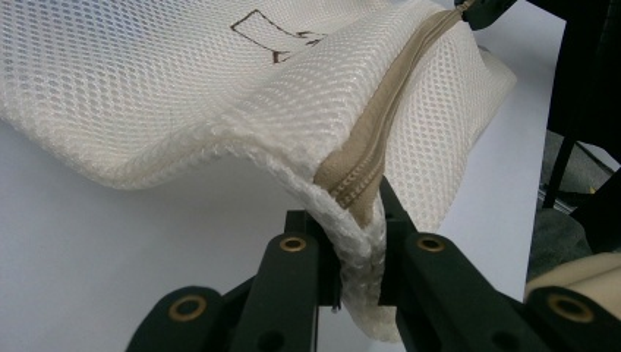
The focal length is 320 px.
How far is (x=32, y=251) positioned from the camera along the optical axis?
114 mm

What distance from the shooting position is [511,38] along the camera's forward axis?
33.4 cm

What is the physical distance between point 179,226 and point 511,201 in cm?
18.8

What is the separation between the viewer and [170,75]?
167 mm

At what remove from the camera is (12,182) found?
0.414 feet

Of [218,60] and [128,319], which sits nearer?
[128,319]

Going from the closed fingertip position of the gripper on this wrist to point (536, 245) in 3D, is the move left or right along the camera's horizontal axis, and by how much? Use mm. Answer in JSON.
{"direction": "right", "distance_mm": 165}

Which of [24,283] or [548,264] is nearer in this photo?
[24,283]

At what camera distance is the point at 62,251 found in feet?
0.382

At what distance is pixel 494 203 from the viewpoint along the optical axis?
0.189 metres

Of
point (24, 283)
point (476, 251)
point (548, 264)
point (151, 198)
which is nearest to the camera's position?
point (24, 283)

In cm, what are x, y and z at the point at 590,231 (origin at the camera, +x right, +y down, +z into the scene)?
(24.2, 4.7, 27.2)

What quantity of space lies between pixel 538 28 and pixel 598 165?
0.872 metres

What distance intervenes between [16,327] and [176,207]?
0.061 m

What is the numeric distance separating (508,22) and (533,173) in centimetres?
23.6

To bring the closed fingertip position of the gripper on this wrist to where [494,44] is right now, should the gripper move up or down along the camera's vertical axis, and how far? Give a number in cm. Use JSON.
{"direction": "up", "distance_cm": 13.9}

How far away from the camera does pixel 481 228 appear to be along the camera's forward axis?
17.5cm

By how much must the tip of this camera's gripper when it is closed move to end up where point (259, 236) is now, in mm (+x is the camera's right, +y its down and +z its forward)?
(-32, 19, 26)

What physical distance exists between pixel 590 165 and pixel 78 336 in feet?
4.233

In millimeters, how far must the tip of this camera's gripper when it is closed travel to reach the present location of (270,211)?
42

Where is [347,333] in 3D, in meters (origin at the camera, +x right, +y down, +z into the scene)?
(0.015, 0.062, 0.126)

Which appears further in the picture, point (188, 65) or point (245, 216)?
point (188, 65)

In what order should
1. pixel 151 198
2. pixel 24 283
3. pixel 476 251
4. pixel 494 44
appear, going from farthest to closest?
pixel 494 44 → pixel 476 251 → pixel 151 198 → pixel 24 283

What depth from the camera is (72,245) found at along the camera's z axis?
11.9cm

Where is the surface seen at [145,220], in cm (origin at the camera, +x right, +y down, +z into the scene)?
(-6.8, 1.8, 13.0)

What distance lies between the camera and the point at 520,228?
0.599 ft

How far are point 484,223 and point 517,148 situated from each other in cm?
8.3
